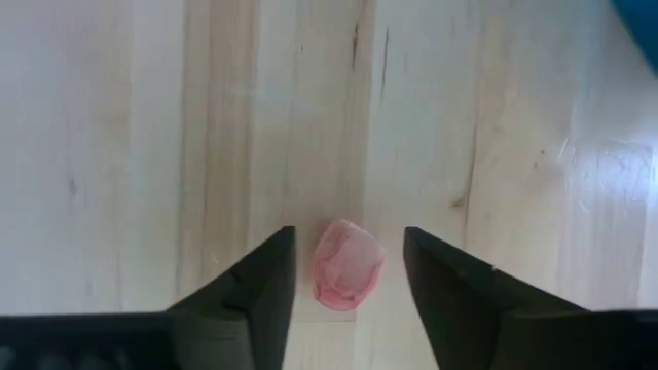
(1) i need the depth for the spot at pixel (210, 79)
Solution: 12.2 cm
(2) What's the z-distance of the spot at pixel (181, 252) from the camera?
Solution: 12.3 cm
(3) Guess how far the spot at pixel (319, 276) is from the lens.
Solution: 12.0 cm
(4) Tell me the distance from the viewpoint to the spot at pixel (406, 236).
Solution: 10.5 cm
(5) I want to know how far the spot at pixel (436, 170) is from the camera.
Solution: 13.5 cm
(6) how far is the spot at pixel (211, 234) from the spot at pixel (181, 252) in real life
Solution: 1.2 cm
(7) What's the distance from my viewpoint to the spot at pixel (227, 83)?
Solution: 12.3 cm
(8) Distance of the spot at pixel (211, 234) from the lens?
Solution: 12.4 cm
